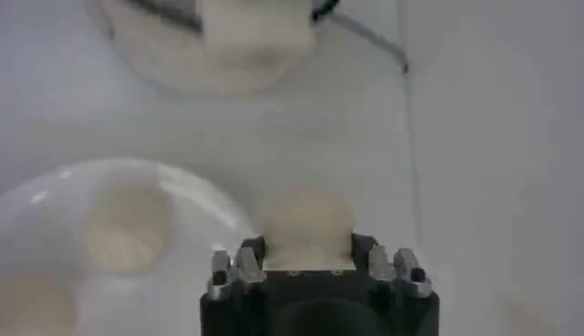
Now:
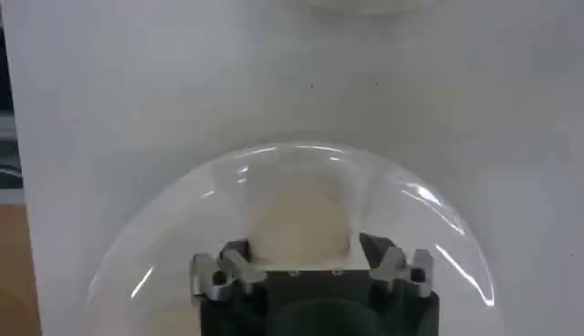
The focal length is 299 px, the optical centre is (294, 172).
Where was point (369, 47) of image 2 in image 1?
[214, 85]
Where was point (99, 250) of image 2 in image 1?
out of view
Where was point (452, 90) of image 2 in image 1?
[268, 118]
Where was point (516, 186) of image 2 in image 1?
[311, 183]
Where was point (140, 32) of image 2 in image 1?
[47, 51]
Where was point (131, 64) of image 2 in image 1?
[35, 70]
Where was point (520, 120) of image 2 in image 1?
[312, 141]
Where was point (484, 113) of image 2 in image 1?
[289, 134]
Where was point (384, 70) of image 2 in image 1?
[223, 100]
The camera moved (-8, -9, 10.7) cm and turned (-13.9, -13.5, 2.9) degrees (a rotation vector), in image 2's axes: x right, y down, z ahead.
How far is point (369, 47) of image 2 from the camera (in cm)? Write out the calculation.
Same point in image 1: (214, 85)
Lens distortion: small
With the camera's turn undone = (214, 85) rotated by (13.9, 13.5, -2.9) degrees = (276, 6)
Disparity in x = 276 - 369 = -93 px
Pixels from centre = 276 - 294 = -18 px
Depth = (focal length * move right - pixels from centre * move ahead) / disparity = (299 * (-8) - (-18) * 10.7) / (-93) = (-2392 - (-192.6)) / (-93) = -2199.4 / (-93) = 23.6 cm
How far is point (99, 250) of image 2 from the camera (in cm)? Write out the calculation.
Same point in image 1: out of view, so can't triangulate
Estimated depth: about 22.3 cm
